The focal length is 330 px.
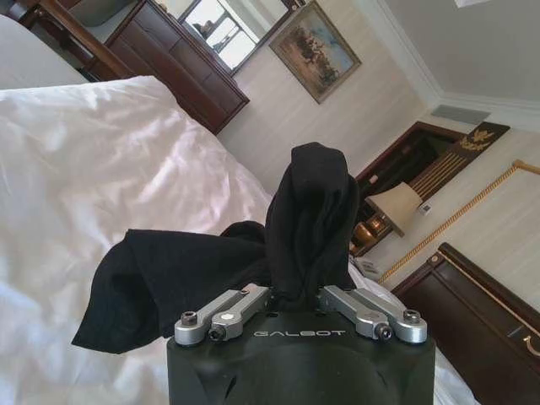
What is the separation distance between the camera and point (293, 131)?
3644mm

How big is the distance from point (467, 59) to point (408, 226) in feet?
5.25

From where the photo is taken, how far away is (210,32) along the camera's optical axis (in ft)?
10.23

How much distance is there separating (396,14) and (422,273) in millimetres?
2524

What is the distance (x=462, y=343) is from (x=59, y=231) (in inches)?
83.03

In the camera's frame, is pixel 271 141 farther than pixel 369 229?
Yes

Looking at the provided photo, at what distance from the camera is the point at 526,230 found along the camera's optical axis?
6.797 ft

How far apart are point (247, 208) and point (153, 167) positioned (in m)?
0.44

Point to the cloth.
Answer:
(308, 219)

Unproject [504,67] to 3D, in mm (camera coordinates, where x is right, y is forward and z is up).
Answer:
(1856, 2610, 1108)

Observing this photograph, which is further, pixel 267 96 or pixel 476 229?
pixel 267 96

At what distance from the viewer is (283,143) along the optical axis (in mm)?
3681

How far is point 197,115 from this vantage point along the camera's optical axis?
295.9 centimetres

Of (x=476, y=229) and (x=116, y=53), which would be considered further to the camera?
(x=116, y=53)

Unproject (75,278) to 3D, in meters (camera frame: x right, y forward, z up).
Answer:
(-0.207, 0.351, -0.075)

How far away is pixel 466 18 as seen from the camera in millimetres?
2526

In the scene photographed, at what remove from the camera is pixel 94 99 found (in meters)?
0.72

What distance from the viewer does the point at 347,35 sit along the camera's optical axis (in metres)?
3.34
